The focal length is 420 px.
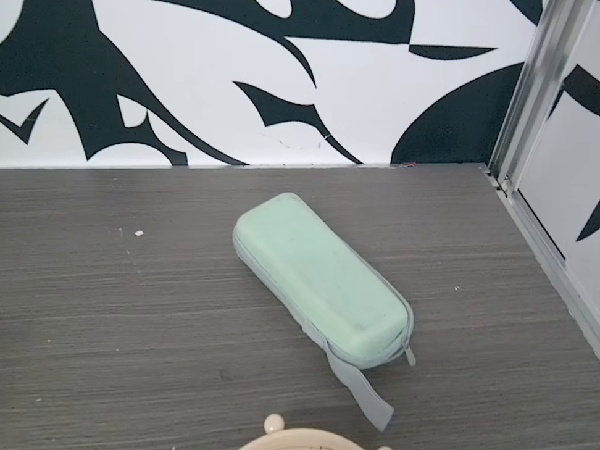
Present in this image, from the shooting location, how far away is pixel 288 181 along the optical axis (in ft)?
1.627

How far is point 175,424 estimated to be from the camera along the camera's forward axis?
0.924 ft

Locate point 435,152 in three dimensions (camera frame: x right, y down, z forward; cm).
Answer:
(18.0, -8.9, 53.5)

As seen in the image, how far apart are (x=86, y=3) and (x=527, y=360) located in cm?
51.8

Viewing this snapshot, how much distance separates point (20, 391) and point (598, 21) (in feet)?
1.899

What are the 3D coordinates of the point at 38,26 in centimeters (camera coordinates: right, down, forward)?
(-26.5, -19.0, 45.8)

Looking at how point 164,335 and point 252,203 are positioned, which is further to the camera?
point 252,203

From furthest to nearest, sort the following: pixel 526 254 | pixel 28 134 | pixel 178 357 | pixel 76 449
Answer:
pixel 28 134 → pixel 526 254 → pixel 178 357 → pixel 76 449

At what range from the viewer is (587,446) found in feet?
0.864

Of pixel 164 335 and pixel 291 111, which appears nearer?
pixel 164 335

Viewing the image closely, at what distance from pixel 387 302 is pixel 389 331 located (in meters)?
0.022

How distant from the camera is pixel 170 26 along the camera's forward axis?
1.490 feet

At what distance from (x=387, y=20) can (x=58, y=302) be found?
0.404m

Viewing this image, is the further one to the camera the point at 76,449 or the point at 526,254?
the point at 526,254

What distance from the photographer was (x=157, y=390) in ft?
0.984

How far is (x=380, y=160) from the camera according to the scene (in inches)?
21.19

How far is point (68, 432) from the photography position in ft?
0.923

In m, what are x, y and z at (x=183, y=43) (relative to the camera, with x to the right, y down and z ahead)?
(-0.122, -0.181, 0.463)

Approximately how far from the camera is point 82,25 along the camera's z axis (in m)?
0.456

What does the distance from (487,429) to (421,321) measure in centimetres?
9.2

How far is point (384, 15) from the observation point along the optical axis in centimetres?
44.2

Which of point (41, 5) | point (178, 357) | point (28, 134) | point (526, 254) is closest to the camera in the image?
point (178, 357)
